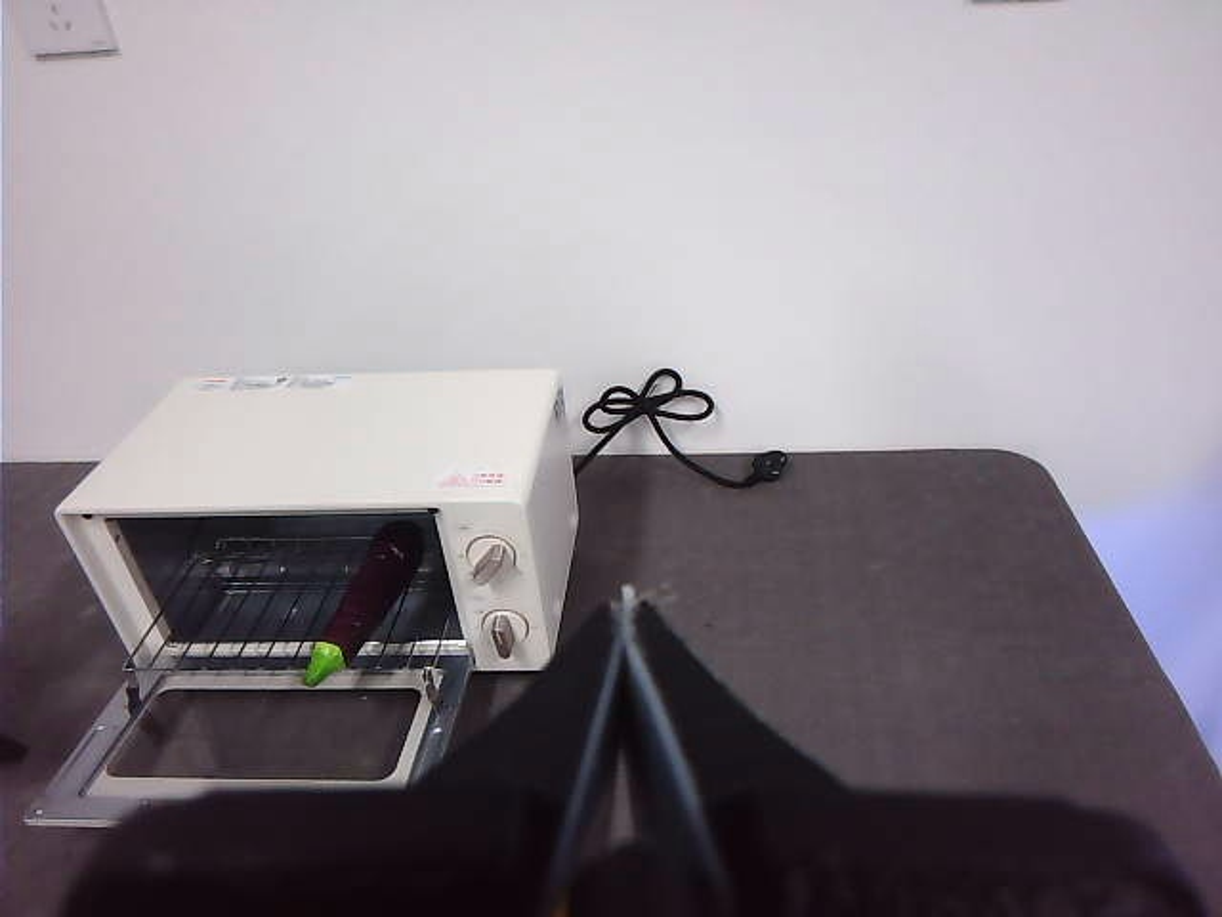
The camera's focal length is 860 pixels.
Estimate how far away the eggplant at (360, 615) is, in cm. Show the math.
True size: about 13.9 cm
Edges: (328, 675), (411, 524)
Size in pixels = sqrt((411 - 328)^2 + (675 - 524)^2) = 172 px
Depth = focal length * true size / size in pixels = 860 * 13.9 / 172 = 69.5 cm
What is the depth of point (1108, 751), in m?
0.665
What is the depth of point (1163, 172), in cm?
84.6
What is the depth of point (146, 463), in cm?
69.1
